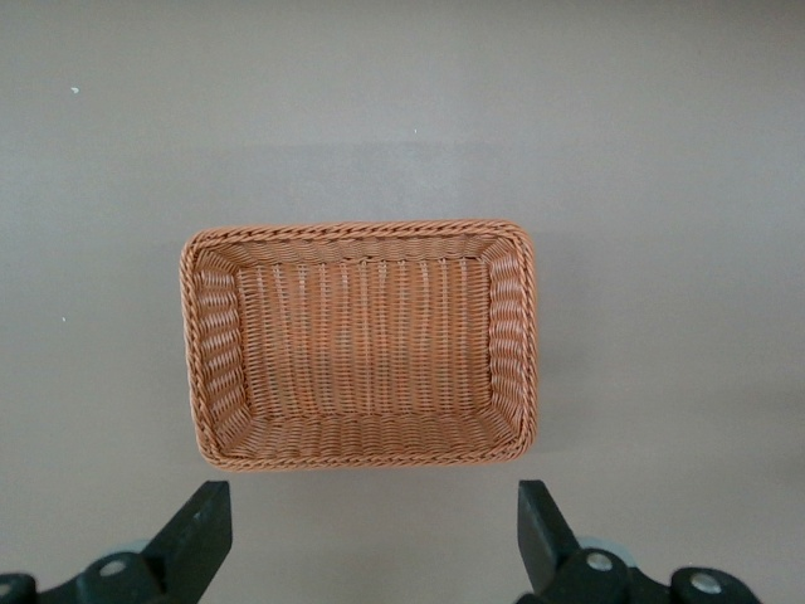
The basket, length end to end (mm)? Return JSON.
Answer:
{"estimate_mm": 340}
Would a 340 millimetres slot accommodate the basket widthwise? Return JSON.
Answer:
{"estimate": true}
Find the distance between the basket and the camera. (Unit: mm) Return JSON.
Answer:
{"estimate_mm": 534}
